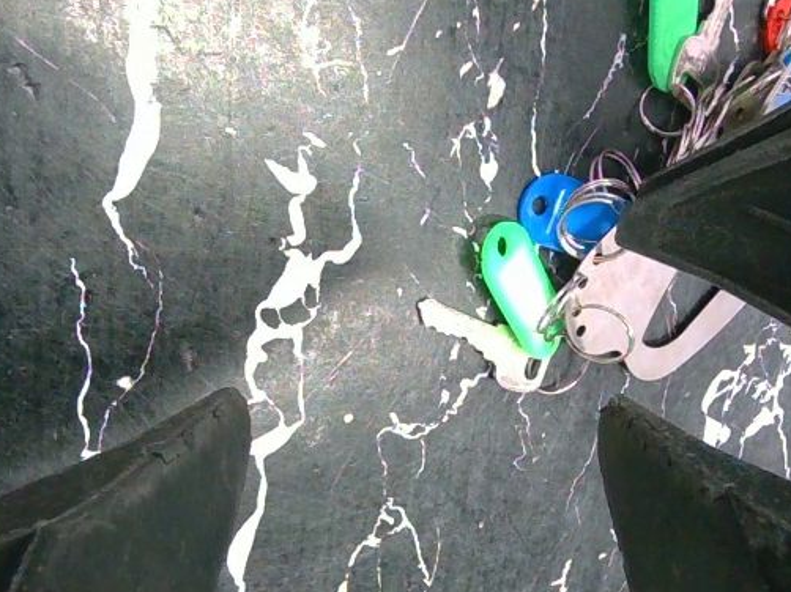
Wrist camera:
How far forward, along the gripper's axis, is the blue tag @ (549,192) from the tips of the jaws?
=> Approx. 0.078 metres.
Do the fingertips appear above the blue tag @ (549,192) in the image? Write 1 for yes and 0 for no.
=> 0.
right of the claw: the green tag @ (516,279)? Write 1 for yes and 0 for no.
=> 1
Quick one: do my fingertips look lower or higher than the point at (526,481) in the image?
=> The fingertips are higher in the image.
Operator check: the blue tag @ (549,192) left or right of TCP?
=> The blue tag @ (549,192)? right.
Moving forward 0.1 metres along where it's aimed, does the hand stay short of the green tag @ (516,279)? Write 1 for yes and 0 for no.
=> 0
